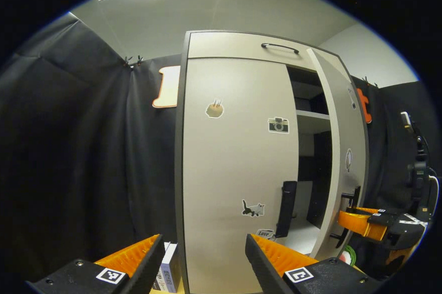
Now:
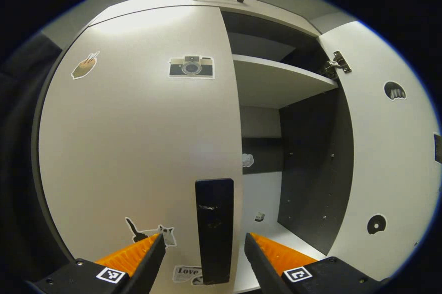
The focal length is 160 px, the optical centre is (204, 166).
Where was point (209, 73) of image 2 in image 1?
[287, 130]
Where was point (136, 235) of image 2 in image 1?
[245, 209]
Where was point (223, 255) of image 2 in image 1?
[288, 216]
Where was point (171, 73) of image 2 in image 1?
[270, 129]
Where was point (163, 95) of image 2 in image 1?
[267, 140]
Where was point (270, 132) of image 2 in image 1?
[308, 151]
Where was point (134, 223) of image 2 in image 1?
[246, 202]
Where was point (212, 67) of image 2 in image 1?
[288, 126]
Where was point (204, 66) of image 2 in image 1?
[284, 125]
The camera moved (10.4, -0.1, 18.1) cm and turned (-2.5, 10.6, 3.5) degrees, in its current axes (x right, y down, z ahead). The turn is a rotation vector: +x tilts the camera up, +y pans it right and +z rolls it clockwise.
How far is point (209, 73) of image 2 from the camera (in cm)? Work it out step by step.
Same point in image 1: (287, 130)
Lens distortion: too large to triangulate
Depth by eye ≈ 13.6 cm
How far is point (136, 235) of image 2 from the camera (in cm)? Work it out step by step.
Same point in image 1: (245, 209)
Lens distortion: too large to triangulate
Depth by eye ≈ 15.1 cm
